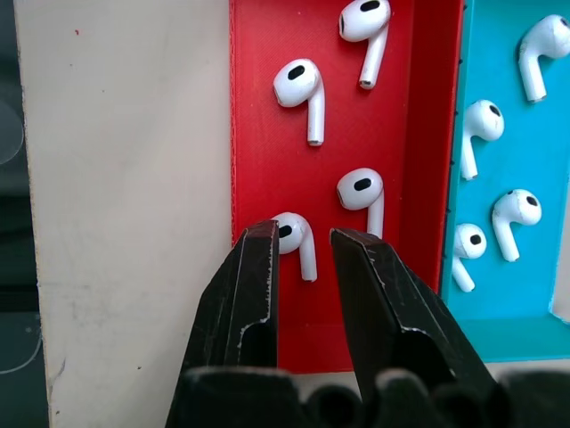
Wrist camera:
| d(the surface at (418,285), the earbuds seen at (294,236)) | 6.7 cm |
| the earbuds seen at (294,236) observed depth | 13.3 cm |
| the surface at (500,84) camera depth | 14.4 cm |
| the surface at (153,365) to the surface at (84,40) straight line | 12.9 cm |
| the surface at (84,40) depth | 12.7 cm |
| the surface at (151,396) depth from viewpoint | 14.7 cm |
